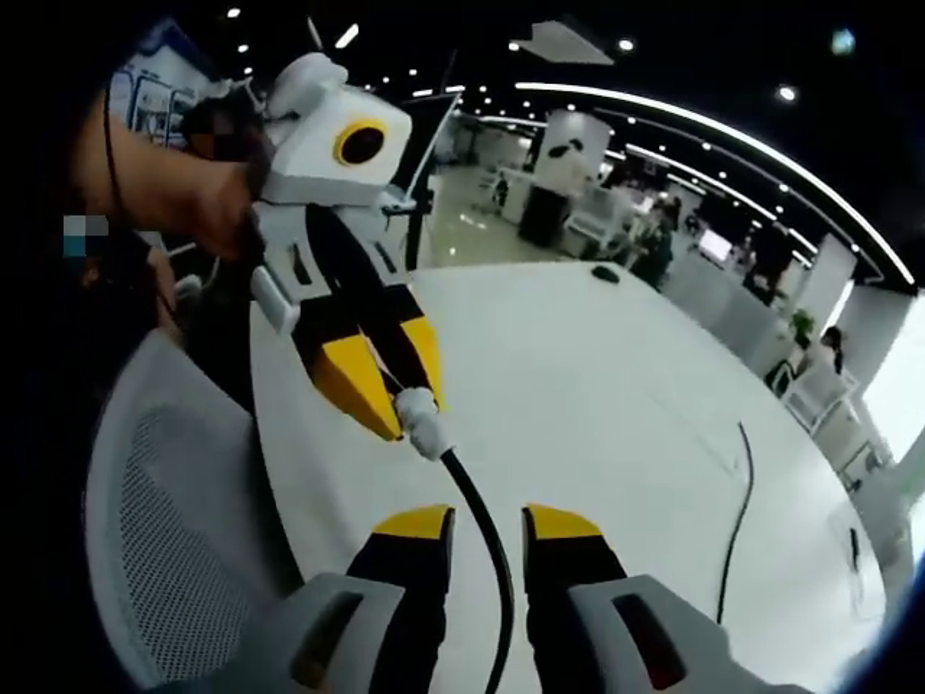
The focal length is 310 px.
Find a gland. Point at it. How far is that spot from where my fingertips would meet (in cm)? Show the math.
Where the fingertips would meet: pixel (484, 498), depth ≈ 12.5 cm
Gland: pixel (416, 420), depth ≈ 12.5 cm
Ahead = object depth − fingertip depth = 12.5 − 12.5 = 0.0 cm
Right of the fingertips ≈ -2.8 cm
Down from the fingertips ≈ -3.6 cm
Distance = √(ahead² + right² + down²) = √(0.0² + (-2.8)² + (-3.6)²) = 4.6 cm
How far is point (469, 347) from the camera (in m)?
0.470
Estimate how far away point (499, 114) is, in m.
4.403
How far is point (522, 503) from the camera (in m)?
0.290
